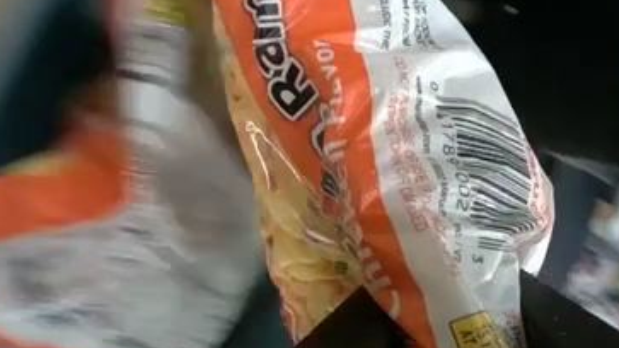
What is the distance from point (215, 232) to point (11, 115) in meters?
0.071

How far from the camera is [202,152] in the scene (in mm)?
130

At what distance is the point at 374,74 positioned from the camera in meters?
0.083

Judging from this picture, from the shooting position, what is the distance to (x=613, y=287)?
1.650 meters

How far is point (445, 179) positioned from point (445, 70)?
0.020 m

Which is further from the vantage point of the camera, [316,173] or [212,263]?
[212,263]

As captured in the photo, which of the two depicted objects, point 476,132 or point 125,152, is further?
point 125,152

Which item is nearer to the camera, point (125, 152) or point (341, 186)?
point (341, 186)

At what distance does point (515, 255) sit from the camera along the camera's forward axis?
0.080 metres

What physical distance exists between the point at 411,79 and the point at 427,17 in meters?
0.014

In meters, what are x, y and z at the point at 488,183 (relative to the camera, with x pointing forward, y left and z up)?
(0.082, -0.028, -0.001)

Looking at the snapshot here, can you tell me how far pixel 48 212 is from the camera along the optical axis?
118 millimetres

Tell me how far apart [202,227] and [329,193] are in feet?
0.182

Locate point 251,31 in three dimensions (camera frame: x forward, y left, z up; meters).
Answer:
(0.089, 0.009, 0.022)

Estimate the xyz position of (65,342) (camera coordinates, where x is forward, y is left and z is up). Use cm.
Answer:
(11.3, 4.6, -3.3)

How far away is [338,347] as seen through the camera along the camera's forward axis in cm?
7.0

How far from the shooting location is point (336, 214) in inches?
3.26

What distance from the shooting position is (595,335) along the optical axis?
0.223 feet

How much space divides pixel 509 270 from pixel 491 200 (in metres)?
0.011

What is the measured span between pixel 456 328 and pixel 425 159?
0.080ft

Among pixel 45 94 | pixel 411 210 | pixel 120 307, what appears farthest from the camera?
pixel 45 94

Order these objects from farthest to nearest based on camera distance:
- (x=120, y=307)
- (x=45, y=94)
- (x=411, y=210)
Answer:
(x=45, y=94)
(x=120, y=307)
(x=411, y=210)

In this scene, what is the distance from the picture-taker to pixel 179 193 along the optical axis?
0.127 metres
